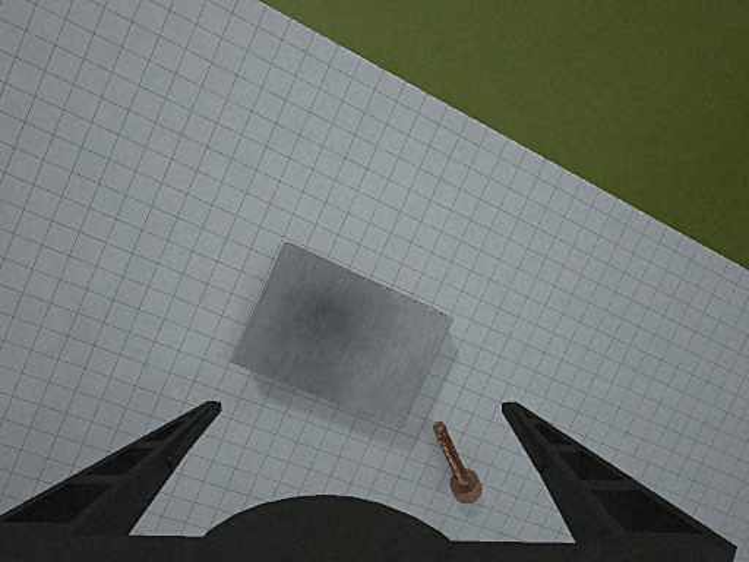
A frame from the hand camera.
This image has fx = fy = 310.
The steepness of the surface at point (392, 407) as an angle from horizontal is 0°.
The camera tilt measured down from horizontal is 82°.
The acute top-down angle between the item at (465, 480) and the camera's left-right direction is 65°.
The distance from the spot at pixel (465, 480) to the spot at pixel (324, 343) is 16.1 cm.
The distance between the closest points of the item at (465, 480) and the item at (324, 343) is 3.0 cm.
